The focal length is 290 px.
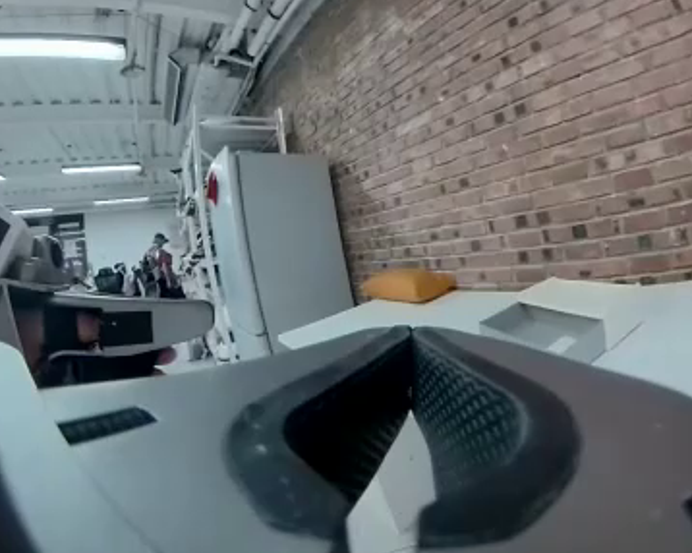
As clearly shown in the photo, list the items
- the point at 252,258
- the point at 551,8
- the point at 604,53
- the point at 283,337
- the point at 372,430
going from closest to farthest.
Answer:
the point at 372,430 → the point at 604,53 → the point at 551,8 → the point at 283,337 → the point at 252,258

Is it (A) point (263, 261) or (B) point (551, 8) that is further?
(A) point (263, 261)

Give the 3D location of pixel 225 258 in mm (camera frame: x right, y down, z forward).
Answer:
(-627, -76, 1534)

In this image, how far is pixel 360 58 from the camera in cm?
121.1

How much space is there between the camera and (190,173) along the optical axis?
7.716ft

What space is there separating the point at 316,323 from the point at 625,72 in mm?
1285

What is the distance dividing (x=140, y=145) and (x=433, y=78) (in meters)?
4.750

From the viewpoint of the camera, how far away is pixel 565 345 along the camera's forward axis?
448 mm

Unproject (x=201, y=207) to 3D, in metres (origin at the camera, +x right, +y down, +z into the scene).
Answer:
(-0.873, -0.369, 1.695)

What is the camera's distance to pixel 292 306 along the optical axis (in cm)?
143.7

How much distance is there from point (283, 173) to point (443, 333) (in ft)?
4.736

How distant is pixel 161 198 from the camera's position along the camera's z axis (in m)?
4.470

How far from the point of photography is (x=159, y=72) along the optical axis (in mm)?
2441

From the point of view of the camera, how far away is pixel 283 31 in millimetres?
1876

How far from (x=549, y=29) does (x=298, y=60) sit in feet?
5.804

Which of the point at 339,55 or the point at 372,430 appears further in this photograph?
the point at 339,55

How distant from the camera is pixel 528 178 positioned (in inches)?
29.42

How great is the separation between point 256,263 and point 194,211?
0.922m

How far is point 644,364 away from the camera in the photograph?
0.335 m

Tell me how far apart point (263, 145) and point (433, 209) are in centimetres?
163.8

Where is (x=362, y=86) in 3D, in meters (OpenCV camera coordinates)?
(0.051, -0.937, 1.251)

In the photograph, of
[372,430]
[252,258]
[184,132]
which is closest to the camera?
[372,430]

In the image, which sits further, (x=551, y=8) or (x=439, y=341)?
(x=551, y=8)
